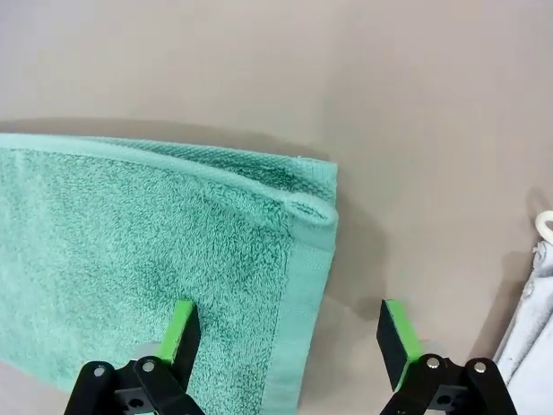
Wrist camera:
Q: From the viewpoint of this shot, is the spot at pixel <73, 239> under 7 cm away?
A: No
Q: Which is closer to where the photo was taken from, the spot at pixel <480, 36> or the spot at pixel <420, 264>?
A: The spot at pixel <480, 36>
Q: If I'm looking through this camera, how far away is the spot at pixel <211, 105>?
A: About 12.2 cm
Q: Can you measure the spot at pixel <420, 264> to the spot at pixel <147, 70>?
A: About 14.6 cm
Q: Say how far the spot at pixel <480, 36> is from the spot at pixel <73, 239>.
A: About 20.9 cm
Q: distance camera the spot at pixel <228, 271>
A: About 13.8 cm
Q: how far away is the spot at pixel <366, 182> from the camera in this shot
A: About 12.8 cm
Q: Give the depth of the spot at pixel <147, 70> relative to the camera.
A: About 11.9 cm
